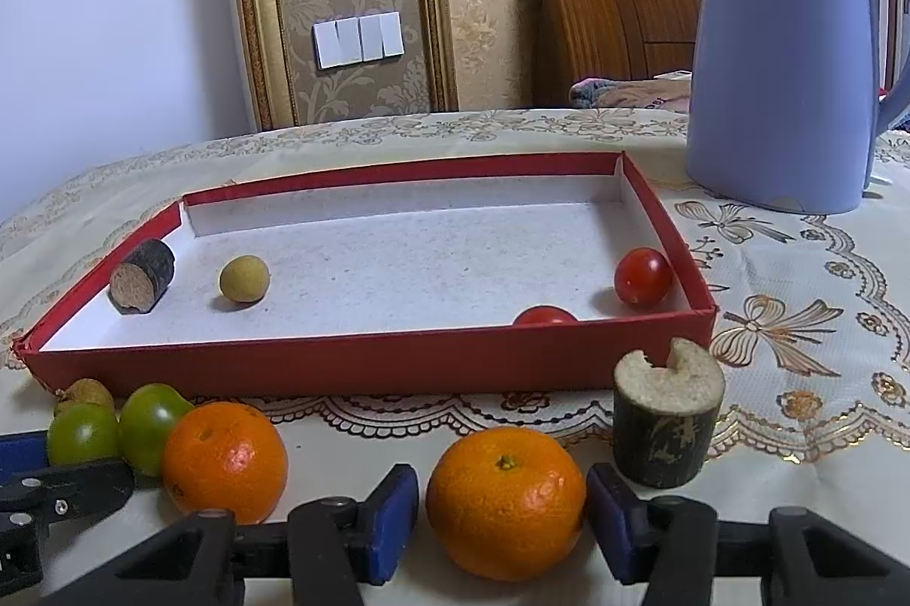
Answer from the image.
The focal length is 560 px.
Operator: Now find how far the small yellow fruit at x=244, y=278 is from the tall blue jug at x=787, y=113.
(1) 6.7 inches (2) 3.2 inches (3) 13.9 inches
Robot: (3) 13.9 inches
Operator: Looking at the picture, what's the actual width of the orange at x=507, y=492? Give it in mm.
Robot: 36 millimeters
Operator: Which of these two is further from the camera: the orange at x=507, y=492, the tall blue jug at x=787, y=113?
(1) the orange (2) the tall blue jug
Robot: (2) the tall blue jug
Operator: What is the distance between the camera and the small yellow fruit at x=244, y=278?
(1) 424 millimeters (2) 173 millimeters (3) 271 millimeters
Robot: (3) 271 millimeters
